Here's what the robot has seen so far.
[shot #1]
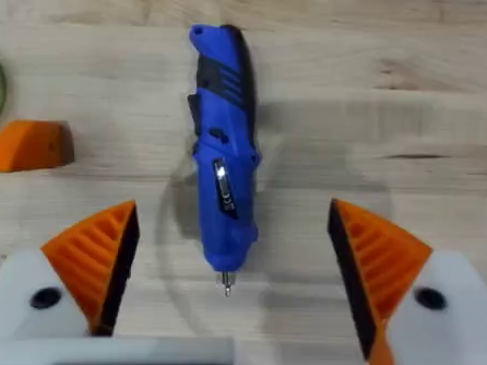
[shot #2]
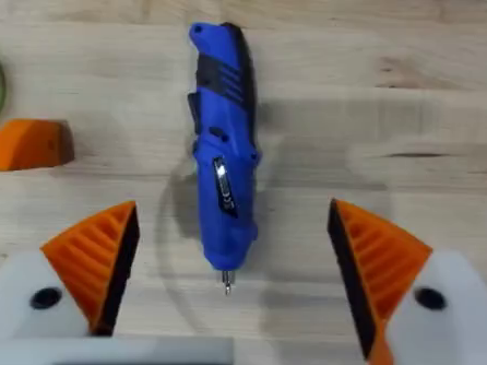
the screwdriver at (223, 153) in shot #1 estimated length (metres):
0.20
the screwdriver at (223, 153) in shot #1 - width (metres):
0.05
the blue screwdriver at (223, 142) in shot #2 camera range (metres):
0.32
